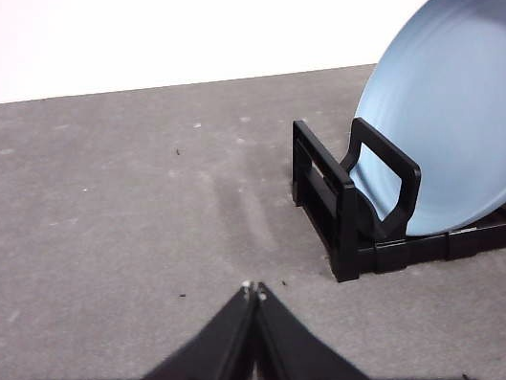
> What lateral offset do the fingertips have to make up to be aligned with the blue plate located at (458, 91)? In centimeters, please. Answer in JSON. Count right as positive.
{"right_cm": 15.5}
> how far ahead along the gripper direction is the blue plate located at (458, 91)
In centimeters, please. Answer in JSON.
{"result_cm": 22.7}
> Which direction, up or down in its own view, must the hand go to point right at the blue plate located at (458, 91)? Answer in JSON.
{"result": "up"}
